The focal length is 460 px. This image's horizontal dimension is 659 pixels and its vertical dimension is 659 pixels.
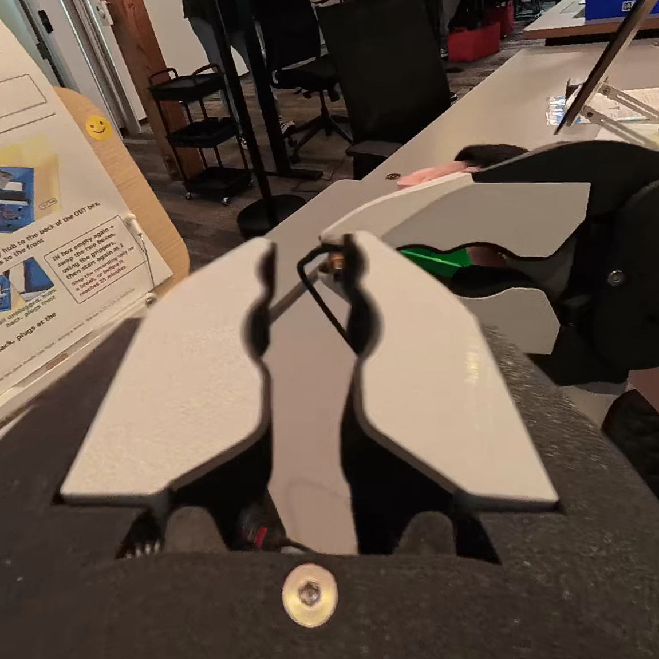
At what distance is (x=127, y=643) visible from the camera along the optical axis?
4.9cm

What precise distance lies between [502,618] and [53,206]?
46.9 cm

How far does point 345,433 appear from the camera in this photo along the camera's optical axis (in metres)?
0.088

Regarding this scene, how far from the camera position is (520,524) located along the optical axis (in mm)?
65

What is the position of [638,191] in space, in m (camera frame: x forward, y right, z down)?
(0.155, 0.105, -0.048)

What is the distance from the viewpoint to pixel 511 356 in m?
0.089

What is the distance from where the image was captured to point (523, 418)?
0.255 ft

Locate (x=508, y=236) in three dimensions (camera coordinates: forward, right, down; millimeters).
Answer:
(159, 62, -34)

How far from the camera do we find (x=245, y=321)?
9.4 cm

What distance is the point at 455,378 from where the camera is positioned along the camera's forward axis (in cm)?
8.4

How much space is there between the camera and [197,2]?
254.3 cm

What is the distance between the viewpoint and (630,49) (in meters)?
1.388

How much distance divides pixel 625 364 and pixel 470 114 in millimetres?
1223

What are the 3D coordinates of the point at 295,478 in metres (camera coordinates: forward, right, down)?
(0.449, -0.032, 0.133)
